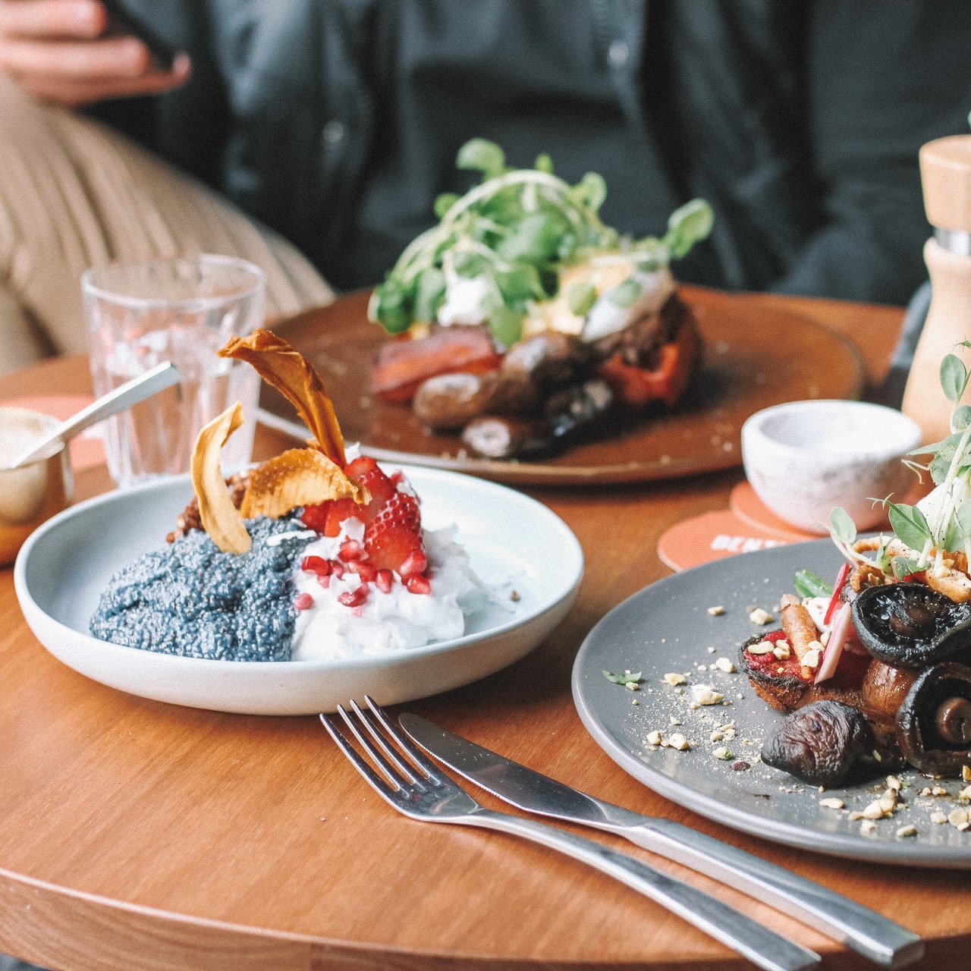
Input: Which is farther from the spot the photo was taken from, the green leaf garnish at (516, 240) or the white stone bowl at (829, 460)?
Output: the green leaf garnish
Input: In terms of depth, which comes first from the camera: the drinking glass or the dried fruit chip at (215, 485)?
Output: the dried fruit chip
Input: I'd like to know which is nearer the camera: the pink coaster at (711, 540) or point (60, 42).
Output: the pink coaster at (711, 540)
